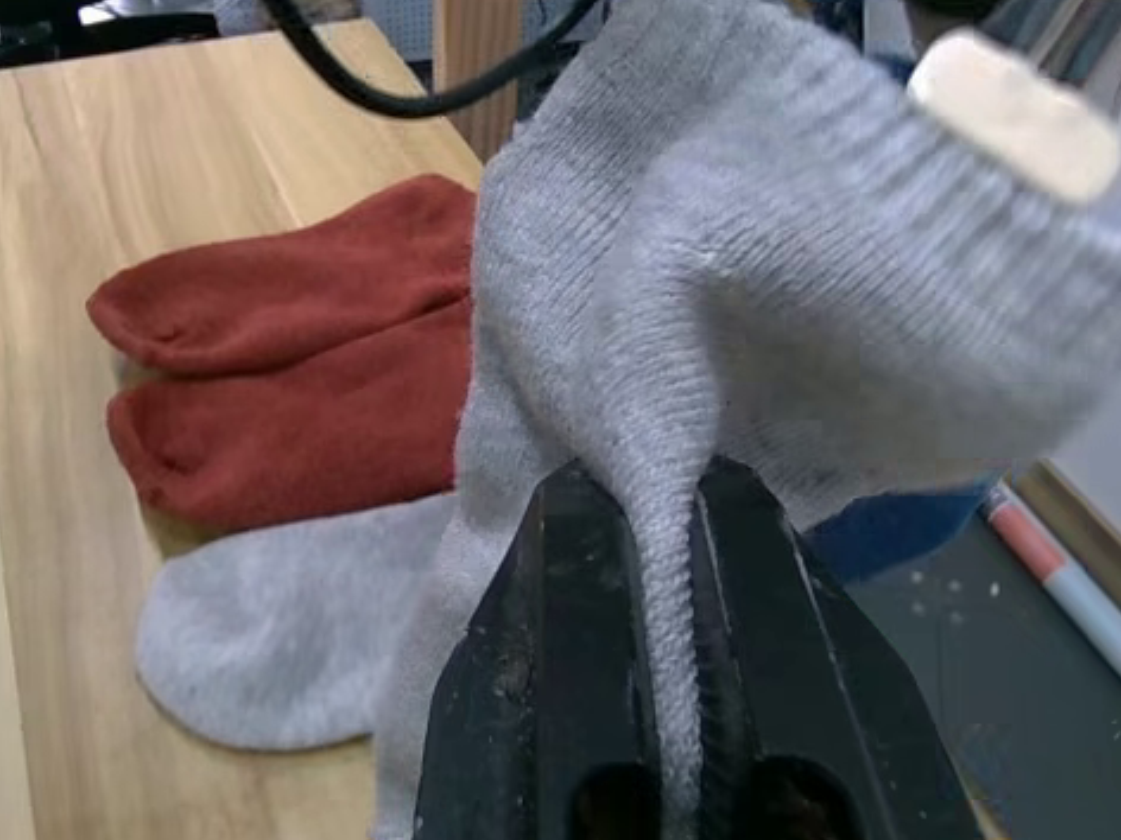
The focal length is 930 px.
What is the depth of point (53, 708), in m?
0.265
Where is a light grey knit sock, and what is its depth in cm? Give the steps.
Pixel: (267, 630)
Edge pixels: (284, 525), (326, 744)
Apparent size = √((326 − 284)² + (744 − 525)²) = 223 px
Real size ≈ 7.1 cm
Distance from the camera = focal length × real size ÷ apparent size = 930 × 7.1 ÷ 223 = 29.6 cm
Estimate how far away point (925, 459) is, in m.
0.091
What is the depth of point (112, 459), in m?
0.326
